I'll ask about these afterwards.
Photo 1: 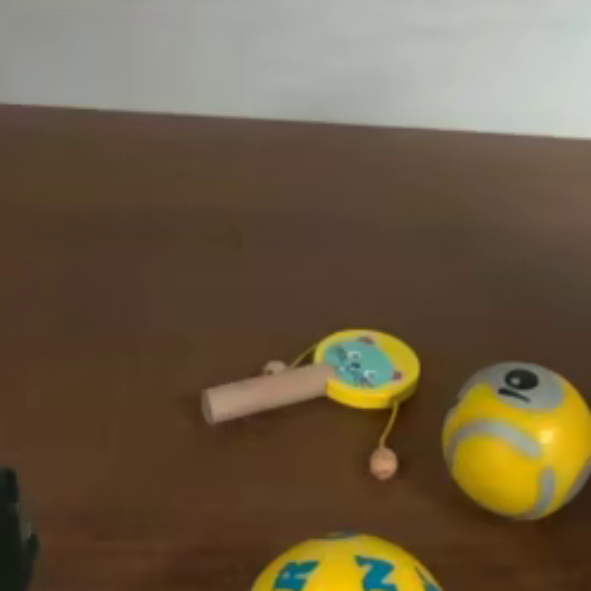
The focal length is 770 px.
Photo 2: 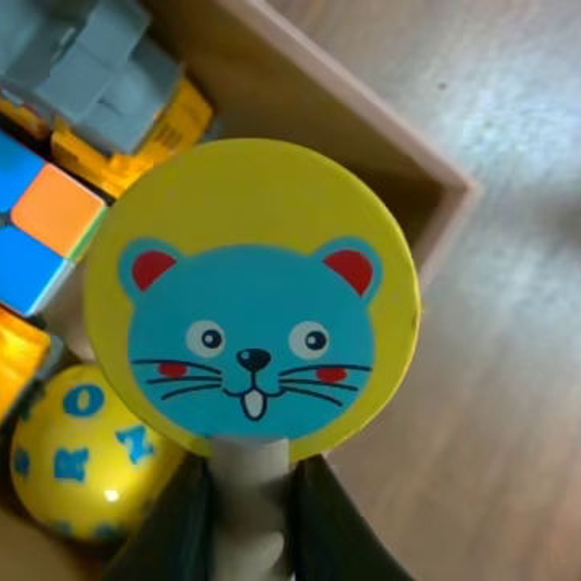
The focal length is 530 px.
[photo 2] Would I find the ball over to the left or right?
left
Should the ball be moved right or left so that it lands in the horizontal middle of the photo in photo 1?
left
